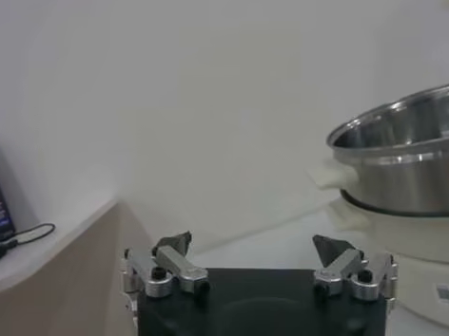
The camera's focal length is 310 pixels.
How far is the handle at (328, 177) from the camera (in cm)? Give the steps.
Real size ≈ 4.4 cm
Endpoints: (316, 184), (350, 166)
Size in the image = √((350 − 316)² + (184 − 166)²) = 38 px
Distance = focal length × real size / size in the image = 310 × 4.4 / 38 = 35.9 cm
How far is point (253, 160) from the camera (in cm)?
74.8
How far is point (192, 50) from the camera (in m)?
0.71
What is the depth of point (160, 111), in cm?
74.0
